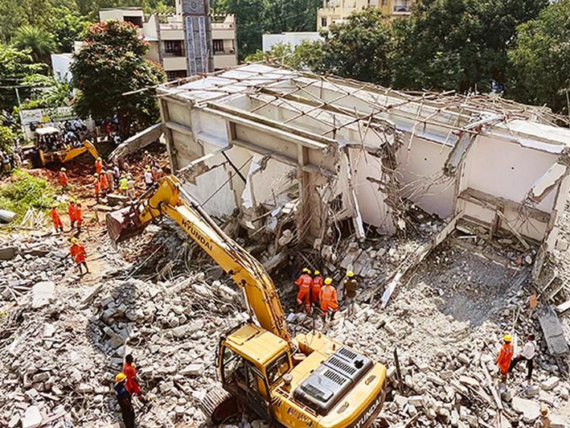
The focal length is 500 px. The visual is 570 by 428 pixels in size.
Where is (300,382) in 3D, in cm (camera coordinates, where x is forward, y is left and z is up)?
(818, -26, -272)

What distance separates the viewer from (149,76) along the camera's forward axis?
27.5 metres

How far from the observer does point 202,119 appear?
16.8m

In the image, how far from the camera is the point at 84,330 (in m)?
11.5

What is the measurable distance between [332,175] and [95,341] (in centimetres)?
685

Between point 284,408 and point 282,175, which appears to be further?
point 282,175

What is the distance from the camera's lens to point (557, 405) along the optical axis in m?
9.66

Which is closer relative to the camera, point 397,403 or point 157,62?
point 397,403

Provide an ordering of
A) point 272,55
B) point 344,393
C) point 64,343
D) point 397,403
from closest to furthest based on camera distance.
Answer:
point 344,393
point 397,403
point 64,343
point 272,55

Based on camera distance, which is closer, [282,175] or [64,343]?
[64,343]

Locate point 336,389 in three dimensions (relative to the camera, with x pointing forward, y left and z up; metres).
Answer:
(7.74, -0.81, -2.70)

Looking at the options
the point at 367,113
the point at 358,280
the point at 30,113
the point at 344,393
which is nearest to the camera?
the point at 344,393

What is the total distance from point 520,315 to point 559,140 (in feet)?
15.3

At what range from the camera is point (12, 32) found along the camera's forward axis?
4868 centimetres

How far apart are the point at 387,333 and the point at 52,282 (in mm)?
9688

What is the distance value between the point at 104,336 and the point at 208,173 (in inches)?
278

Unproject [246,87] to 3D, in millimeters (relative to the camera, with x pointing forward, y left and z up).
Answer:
(17712, 1321, 4451)

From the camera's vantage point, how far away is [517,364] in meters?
10.3

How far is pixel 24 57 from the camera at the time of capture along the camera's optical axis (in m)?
37.7

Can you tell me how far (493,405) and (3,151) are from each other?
2334 centimetres

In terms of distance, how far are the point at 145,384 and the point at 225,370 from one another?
7.80 ft

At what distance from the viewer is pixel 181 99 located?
17107mm

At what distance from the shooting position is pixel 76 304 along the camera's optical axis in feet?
40.2
